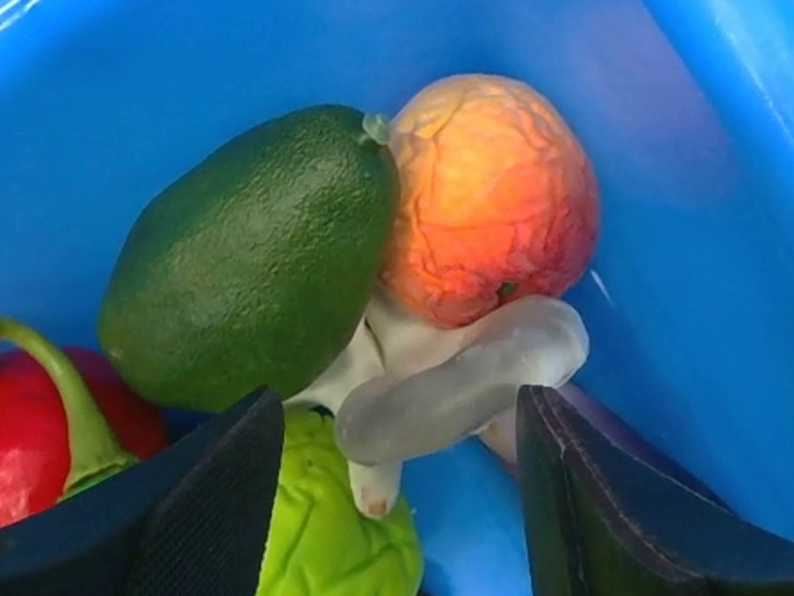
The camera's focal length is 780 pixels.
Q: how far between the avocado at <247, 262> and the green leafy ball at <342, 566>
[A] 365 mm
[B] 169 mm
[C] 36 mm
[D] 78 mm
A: [D] 78 mm
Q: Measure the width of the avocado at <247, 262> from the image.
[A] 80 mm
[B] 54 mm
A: [B] 54 mm
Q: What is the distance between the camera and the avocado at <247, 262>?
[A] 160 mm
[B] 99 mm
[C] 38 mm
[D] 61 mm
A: [A] 160 mm
